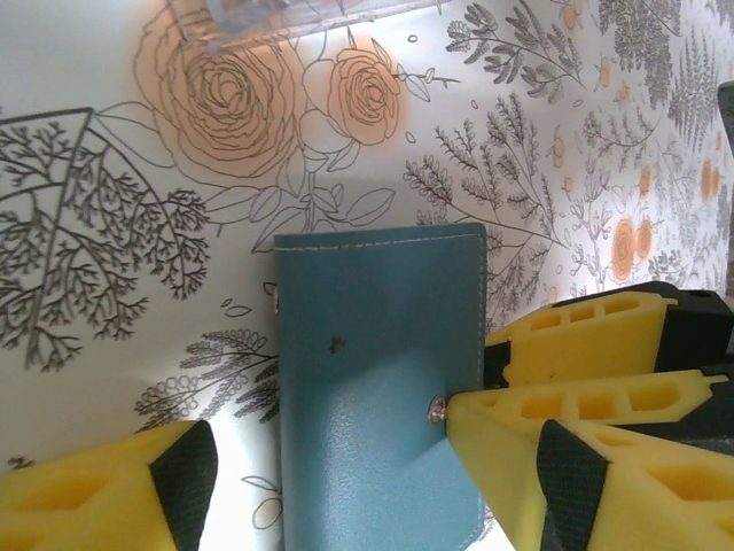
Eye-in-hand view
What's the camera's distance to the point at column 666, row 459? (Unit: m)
0.070 metres
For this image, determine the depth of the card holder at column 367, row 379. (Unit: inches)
4.3 inches
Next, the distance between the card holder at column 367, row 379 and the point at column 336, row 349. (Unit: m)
0.012 metres
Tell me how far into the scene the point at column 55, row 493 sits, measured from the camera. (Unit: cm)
6.8 centimetres
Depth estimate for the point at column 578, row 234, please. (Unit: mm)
230 millimetres
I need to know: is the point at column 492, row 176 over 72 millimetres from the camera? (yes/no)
Yes
